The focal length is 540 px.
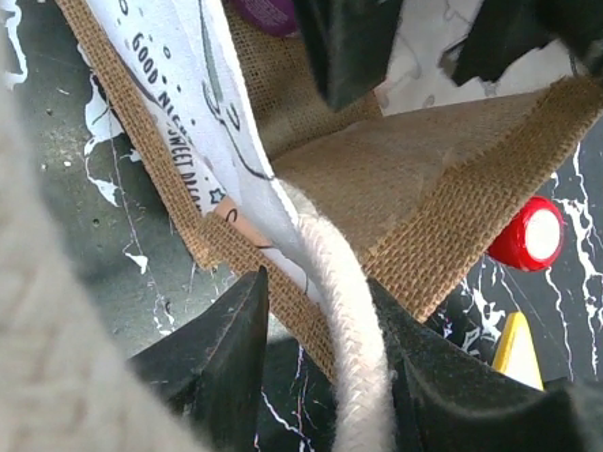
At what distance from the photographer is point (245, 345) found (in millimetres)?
111

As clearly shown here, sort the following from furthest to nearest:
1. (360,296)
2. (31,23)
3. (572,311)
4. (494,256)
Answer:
1. (572,311)
2. (494,256)
3. (31,23)
4. (360,296)

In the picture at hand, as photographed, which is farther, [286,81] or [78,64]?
[286,81]

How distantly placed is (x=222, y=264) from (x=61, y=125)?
9.2 cm

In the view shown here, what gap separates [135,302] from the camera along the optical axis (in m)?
0.238

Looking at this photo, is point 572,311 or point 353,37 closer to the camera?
point 353,37

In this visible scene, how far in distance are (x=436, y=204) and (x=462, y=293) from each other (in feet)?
0.585

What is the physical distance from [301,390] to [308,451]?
3.4 cm

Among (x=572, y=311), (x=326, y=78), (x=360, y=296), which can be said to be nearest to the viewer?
(x=360, y=296)

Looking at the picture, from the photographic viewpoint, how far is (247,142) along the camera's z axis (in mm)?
126

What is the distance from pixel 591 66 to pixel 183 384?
10.6cm

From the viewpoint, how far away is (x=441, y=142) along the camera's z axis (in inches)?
7.06

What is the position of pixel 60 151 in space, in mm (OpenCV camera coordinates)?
(-99, -30, 221)

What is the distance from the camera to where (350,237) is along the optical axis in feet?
0.523

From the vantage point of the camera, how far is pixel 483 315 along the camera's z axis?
32.9cm

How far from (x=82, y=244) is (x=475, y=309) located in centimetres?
22.7

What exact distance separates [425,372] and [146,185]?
0.183 m

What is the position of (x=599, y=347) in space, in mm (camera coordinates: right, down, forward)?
(217, 89, 381)

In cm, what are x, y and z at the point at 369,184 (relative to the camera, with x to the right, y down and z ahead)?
(2.3, -1.4, 17.7)

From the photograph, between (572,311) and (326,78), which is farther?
(572,311)

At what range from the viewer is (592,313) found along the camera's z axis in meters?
0.376

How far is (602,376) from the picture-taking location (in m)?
0.384

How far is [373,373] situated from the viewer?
0.295 ft
